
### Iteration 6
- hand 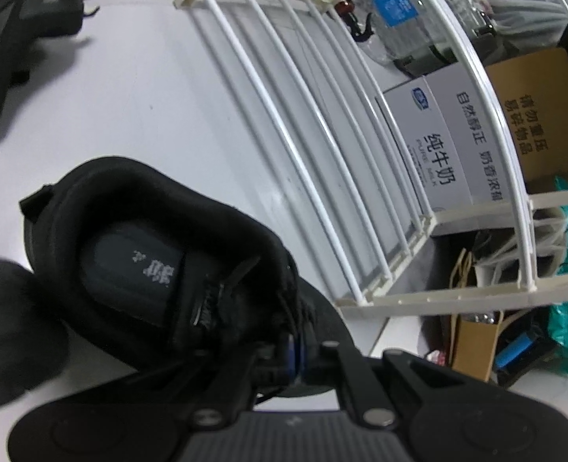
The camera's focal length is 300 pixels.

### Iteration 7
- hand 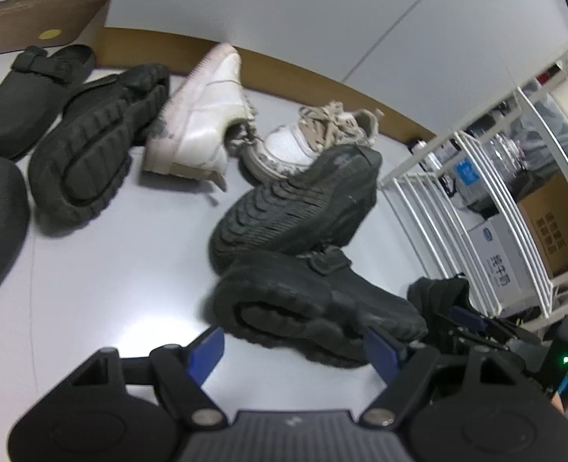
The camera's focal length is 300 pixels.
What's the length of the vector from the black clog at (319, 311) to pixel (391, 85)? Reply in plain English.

That's roughly 58.7 cm.

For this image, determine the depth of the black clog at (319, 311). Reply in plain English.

Roughly 27.0 cm from the viewpoint.

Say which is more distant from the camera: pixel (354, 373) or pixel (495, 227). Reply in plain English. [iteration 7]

Pixel (495, 227), by depth.

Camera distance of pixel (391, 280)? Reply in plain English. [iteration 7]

Estimated at 49.8 cm.

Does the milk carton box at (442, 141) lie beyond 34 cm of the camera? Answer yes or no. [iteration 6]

Yes.

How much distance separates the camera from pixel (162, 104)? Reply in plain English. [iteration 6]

The depth is 23.3 cm.

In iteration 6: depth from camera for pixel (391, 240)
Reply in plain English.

It's about 42.7 cm away.

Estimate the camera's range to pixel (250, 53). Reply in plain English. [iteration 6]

Estimated at 31.0 cm.

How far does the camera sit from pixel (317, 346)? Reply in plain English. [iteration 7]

The depth is 35.5 cm.

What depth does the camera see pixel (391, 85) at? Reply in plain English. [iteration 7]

Its depth is about 60.6 cm.

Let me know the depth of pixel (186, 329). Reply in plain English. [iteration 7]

Around 29.0 cm.

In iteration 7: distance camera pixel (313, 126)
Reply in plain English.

45.4 cm or so.

